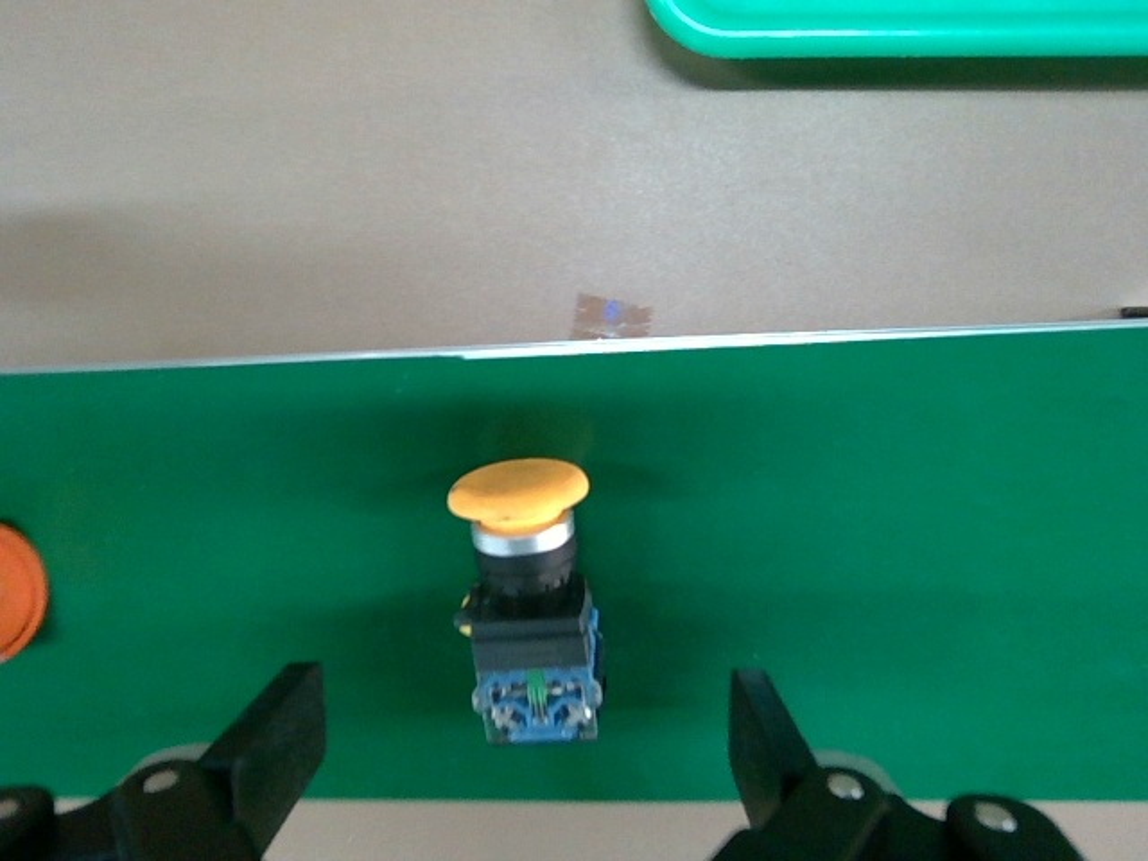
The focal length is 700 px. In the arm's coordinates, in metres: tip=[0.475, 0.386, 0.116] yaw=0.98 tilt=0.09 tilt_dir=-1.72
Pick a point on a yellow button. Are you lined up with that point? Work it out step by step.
Yellow button: pixel (521, 601)
Where the gripper would land: (538, 665)
Error right in the image: about -0.004 m
Error up in the image: about 0.014 m
Image right, in the arm's axes = (cos(yaw), sin(yaw)) = (cos(0.98), sin(0.98)) = (0.557, 0.830)
Image up, in the arm's axes = (-sin(yaw), cos(yaw)) = (-0.830, 0.557)
Move = error right * image right + error up * image up = -0.004 * (0.557, 0.830) + 0.014 * (-0.830, 0.557) = (-0.014, 0.004) m
New position = tip + move = (0.475, 0.386) + (-0.014, 0.004) = (0.461, 0.390) m
Length of the move = sqrt((-0.014)^2 + 0.004^2) = 0.015 m
Lined up (within 0.02 m)? 0.015 < 0.02, so yes
